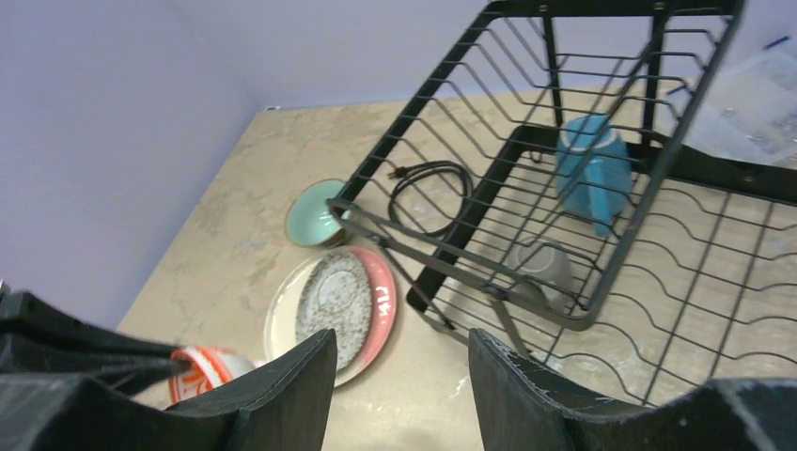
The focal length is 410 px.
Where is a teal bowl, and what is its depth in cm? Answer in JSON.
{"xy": [314, 229], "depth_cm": 63.7}
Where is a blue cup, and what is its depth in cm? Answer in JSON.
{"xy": [593, 202], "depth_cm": 40.7}
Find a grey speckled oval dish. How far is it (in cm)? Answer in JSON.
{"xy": [335, 307], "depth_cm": 56.1}
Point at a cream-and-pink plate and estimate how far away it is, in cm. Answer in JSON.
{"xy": [280, 318], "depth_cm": 59.8}
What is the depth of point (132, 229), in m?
0.781
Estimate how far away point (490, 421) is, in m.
0.100
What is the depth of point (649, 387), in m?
0.364
